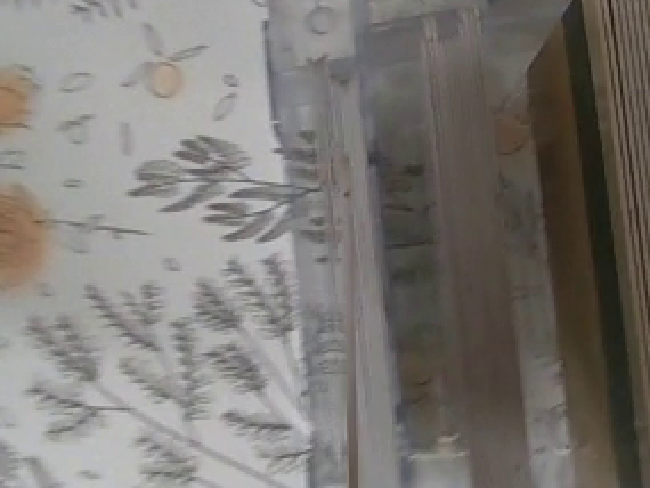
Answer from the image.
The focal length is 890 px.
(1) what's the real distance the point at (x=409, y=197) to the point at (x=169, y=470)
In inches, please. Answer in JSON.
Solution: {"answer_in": 3.7}
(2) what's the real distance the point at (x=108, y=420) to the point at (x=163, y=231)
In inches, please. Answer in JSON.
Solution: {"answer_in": 2.1}
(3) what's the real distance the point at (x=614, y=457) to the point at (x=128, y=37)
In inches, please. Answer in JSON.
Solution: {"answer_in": 6.7}
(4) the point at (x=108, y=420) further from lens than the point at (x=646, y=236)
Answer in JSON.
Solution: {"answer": true}
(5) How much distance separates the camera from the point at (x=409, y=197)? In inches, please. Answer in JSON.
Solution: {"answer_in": 8.6}
